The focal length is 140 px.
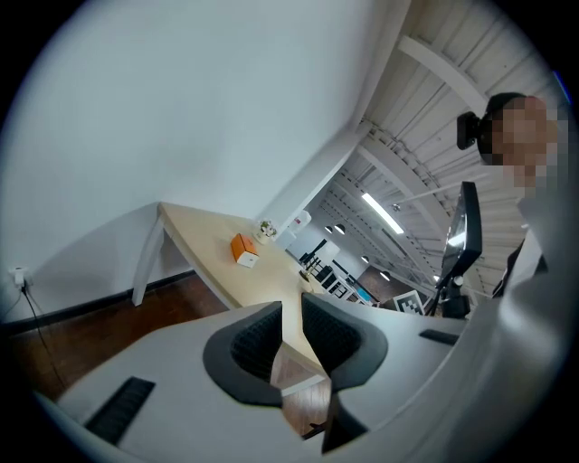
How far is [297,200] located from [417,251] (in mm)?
4291

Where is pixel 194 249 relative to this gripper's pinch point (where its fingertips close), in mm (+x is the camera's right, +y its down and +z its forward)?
(-344, 21, 304)

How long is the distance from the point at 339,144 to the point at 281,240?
69.12 inches

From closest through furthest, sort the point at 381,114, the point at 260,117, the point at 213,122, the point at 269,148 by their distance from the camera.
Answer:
the point at 213,122, the point at 260,117, the point at 269,148, the point at 381,114

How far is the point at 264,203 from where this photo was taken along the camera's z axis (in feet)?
4.767

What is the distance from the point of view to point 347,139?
1.643m

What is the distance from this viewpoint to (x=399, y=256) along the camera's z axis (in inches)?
152.86

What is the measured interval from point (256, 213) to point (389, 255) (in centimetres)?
487.1

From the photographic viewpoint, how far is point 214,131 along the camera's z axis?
427mm

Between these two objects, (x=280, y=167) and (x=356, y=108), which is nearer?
(x=280, y=167)

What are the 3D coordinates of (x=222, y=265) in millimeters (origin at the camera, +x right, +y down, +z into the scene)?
(-259, 141, 467)

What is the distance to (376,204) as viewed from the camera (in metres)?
2.442

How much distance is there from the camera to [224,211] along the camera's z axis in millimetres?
917

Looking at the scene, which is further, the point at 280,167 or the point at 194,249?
the point at 280,167

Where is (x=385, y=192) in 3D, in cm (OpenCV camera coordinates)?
(220.6, -83.5, 278.0)

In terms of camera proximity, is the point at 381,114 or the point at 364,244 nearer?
the point at 381,114

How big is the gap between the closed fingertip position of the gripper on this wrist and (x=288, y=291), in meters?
0.649

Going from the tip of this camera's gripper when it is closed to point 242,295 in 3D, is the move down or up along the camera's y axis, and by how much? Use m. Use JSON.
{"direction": "down", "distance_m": 0.175}

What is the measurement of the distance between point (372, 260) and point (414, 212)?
2629mm

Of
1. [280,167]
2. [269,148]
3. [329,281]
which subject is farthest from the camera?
[329,281]

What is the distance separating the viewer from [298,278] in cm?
98.6

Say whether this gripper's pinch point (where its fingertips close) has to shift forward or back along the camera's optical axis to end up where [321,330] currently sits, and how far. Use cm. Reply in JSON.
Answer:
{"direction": "back", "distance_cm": 3.2}

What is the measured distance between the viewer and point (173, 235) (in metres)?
0.415

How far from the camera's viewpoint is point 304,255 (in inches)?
196.61

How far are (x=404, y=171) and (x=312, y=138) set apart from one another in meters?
1.723

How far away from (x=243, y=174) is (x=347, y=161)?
120.28 inches

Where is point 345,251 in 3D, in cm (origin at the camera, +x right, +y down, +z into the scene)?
(191.4, 86.5, 466.0)
